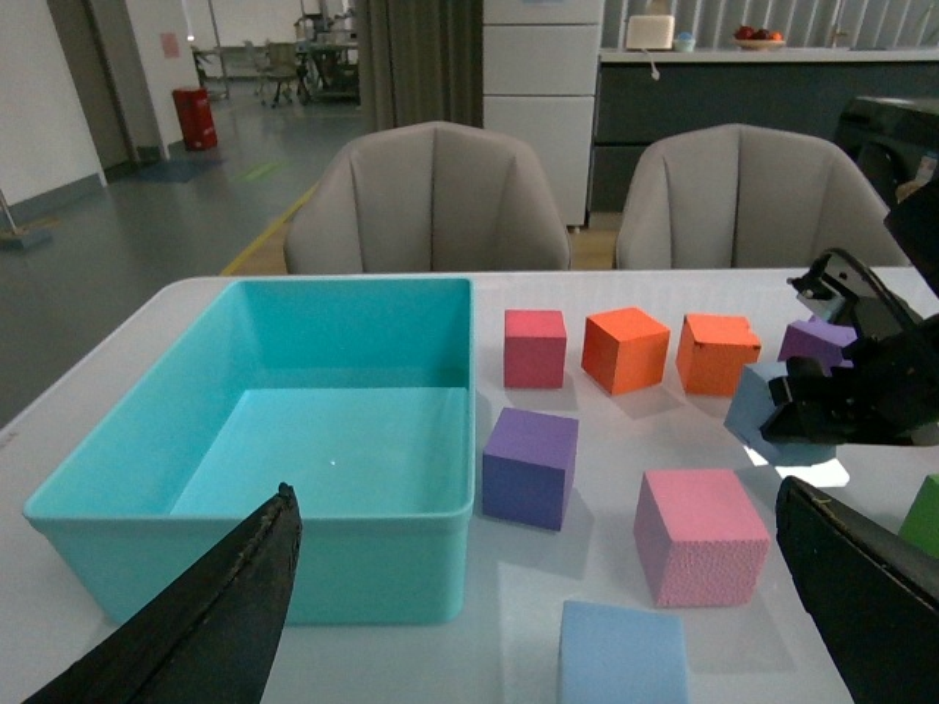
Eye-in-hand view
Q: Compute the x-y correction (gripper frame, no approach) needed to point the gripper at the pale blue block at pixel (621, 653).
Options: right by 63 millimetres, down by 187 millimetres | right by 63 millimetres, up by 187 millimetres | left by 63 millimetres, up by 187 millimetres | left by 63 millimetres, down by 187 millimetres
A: right by 63 millimetres, down by 187 millimetres
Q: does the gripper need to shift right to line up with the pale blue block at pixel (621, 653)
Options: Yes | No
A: Yes
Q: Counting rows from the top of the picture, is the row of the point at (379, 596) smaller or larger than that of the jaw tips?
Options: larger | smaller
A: larger
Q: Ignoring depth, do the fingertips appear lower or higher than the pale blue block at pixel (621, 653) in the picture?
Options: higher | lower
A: higher
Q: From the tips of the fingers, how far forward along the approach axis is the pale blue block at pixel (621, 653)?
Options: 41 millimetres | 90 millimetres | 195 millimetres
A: 90 millimetres
